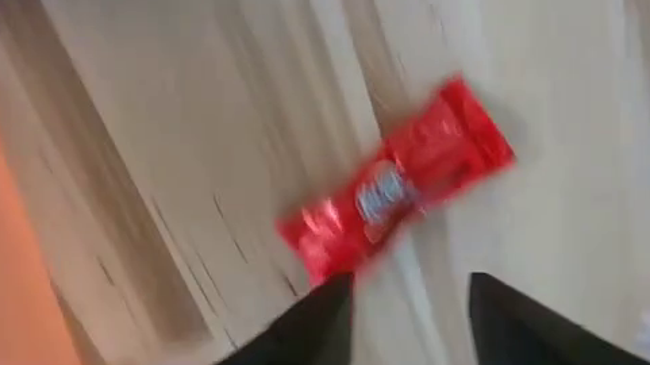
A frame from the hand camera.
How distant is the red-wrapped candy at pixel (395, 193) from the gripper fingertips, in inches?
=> 2.2
